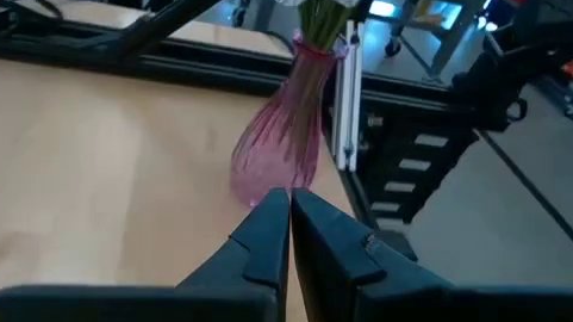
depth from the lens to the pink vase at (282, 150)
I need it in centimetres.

roughly 28.7 centimetres

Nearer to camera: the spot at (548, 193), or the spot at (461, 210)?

the spot at (461, 210)

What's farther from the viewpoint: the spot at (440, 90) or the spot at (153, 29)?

the spot at (440, 90)

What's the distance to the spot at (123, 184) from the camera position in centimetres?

roughly 29.2 centimetres

